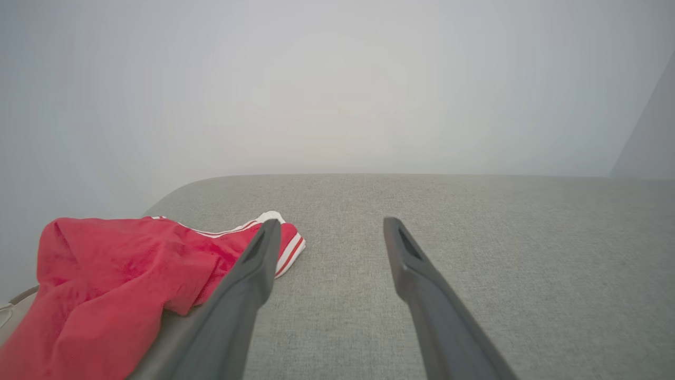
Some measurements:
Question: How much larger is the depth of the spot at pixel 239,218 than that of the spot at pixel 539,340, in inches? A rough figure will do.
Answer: 6

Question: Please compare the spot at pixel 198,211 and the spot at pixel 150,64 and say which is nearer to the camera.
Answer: spot at pixel 198,211

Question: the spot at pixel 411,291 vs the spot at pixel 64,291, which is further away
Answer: spot at pixel 64,291

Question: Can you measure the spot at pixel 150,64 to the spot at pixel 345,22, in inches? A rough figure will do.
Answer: 15

